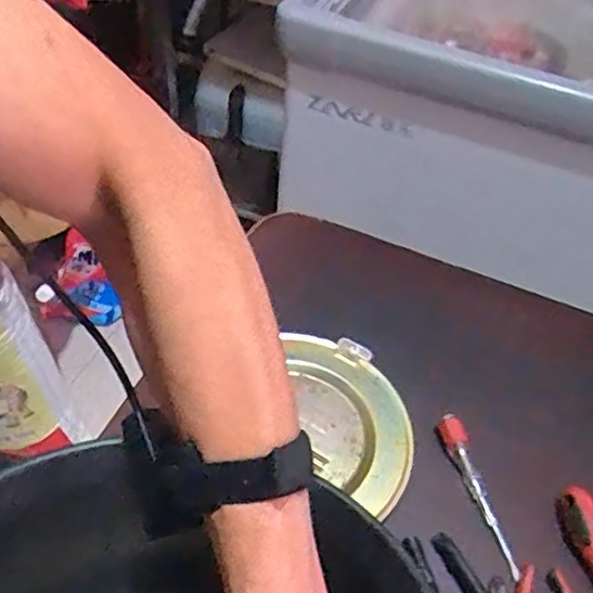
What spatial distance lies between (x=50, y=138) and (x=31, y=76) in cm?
2.4

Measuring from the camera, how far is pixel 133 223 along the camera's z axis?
0.303 m

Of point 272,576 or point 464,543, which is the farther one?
point 464,543

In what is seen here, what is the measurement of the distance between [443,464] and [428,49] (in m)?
0.669

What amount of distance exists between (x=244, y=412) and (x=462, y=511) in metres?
0.375

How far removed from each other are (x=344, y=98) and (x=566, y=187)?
401 mm

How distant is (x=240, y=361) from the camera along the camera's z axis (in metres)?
0.318

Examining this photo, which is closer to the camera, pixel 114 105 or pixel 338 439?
pixel 114 105

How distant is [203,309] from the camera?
0.312 m

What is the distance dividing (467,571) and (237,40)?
1.310 metres

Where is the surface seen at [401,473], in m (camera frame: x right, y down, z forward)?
(0.100, 0.169, 0.643)

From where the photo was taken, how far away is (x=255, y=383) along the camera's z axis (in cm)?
31.9

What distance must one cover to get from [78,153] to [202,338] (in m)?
0.096

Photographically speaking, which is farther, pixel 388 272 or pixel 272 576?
pixel 388 272

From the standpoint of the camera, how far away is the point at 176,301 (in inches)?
12.14

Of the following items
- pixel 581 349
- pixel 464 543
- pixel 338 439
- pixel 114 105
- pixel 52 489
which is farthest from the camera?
pixel 581 349

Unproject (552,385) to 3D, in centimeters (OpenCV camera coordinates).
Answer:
(27.2, 9.5, 72.3)

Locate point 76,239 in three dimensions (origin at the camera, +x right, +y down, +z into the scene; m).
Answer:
(-0.474, -0.123, 1.461)

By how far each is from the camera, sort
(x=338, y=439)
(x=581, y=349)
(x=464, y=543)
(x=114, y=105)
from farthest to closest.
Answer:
(x=581, y=349), (x=338, y=439), (x=464, y=543), (x=114, y=105)

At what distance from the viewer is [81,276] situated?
62.53 inches

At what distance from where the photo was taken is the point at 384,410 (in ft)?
2.223

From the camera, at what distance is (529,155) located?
1121 mm

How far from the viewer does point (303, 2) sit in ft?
3.790
